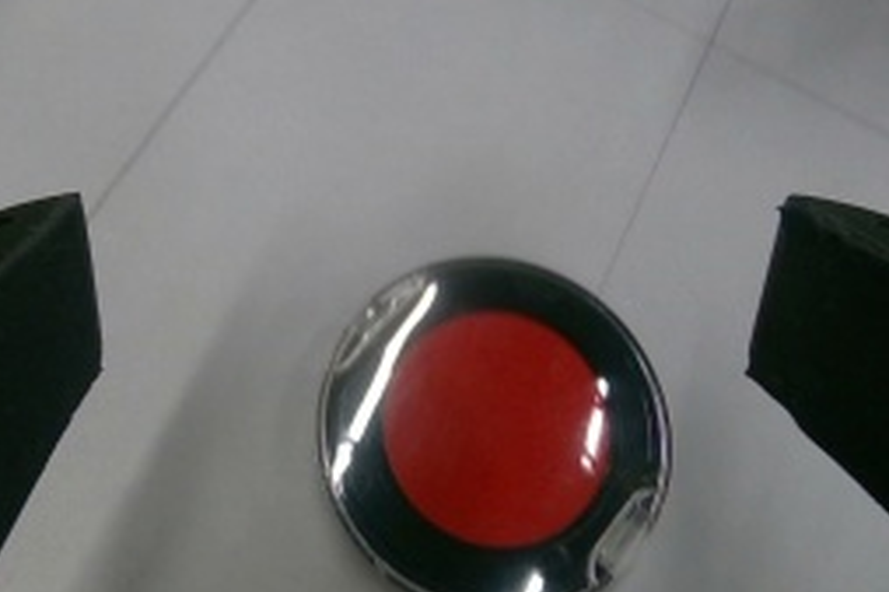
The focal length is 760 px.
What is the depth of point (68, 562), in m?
0.124
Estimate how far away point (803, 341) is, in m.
0.088
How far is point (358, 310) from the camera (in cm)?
14.5
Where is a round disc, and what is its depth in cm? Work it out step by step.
Pixel: (495, 436)
Opposite edges: (323, 437), (666, 437)
Apparent size = 666 - 323 = 343 px
Real size ≈ 6.1 cm
Distance = focal length * real size / apparent size = 760 * 6.1 / 343 = 13.5 cm
